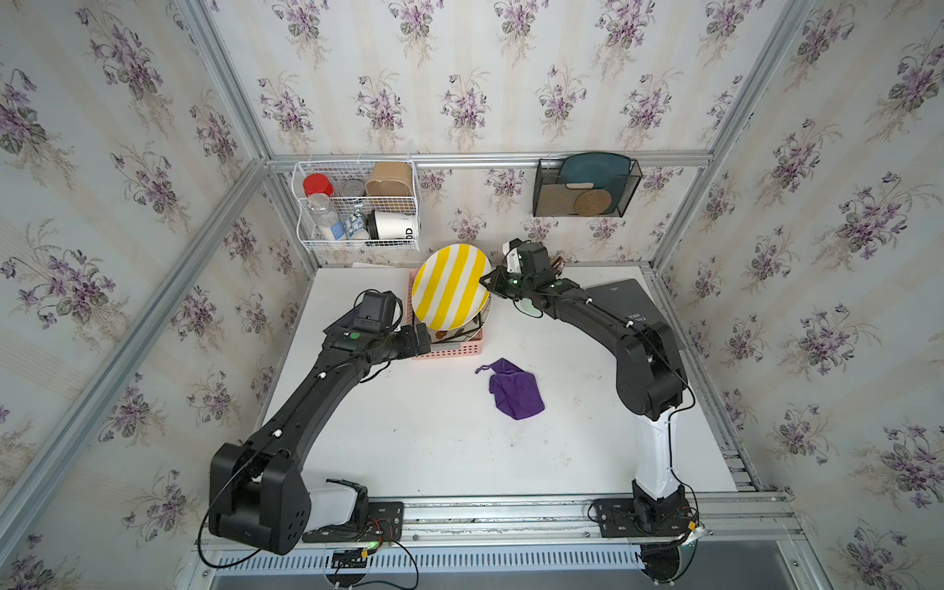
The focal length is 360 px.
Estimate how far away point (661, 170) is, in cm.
102.3
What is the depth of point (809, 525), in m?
0.72
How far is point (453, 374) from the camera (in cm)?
97.3
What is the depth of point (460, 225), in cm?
116.4
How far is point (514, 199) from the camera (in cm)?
109.5
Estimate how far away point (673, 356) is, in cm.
55.9
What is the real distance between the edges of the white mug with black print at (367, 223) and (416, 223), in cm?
12.7
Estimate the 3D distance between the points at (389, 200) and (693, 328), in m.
0.97
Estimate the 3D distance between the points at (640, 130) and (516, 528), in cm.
99.6
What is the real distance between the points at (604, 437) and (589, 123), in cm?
79.5
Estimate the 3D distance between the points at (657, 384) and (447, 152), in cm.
76.9
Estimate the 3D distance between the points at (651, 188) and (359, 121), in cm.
83.7
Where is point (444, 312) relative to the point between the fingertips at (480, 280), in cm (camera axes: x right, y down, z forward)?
-9.6, 8.6, 2.3
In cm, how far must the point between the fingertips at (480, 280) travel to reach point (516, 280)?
14.1
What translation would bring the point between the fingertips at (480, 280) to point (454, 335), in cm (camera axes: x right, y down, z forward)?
-6.9, 14.6, 3.1
